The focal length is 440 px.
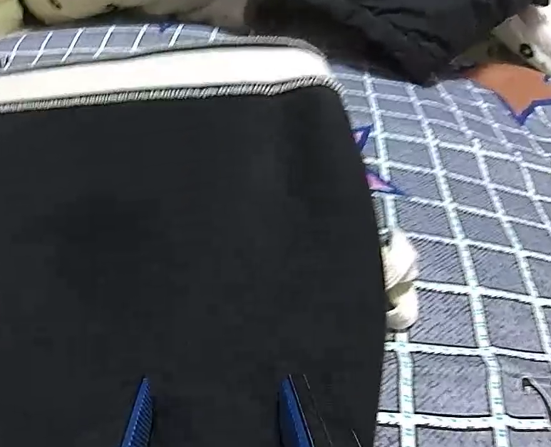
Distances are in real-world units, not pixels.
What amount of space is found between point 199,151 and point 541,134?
0.375 m

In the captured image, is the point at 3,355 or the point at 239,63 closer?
the point at 3,355

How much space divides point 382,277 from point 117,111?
0.166 metres

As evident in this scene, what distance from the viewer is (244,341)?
0.137m

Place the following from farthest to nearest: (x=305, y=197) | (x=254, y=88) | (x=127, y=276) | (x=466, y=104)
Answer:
1. (x=466, y=104)
2. (x=254, y=88)
3. (x=305, y=197)
4. (x=127, y=276)

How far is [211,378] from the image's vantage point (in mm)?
126

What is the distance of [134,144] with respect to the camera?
8.10 inches

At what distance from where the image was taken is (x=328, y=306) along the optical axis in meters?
0.149

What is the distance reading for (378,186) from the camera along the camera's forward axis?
0.284 m

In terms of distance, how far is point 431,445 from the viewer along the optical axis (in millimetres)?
147

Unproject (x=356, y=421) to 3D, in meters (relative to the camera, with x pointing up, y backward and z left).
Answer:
(-0.060, -0.124, -0.027)

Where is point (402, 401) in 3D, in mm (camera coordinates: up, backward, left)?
(-70, -163, -53)

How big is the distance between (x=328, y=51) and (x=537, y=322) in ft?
1.235

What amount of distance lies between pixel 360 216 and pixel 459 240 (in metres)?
0.106

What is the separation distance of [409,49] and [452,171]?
0.171 metres

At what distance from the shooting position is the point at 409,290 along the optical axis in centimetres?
20.5

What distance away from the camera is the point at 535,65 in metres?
0.582

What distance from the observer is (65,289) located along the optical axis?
146 millimetres

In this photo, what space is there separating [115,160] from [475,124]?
0.329 meters

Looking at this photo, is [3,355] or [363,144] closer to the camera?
[3,355]

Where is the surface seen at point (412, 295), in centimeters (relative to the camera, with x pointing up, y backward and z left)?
(-3.3, -20.4, -6.7)

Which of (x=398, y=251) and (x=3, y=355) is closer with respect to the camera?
(x=3, y=355)

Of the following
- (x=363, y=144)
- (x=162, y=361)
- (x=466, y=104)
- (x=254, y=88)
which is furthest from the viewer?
(x=466, y=104)
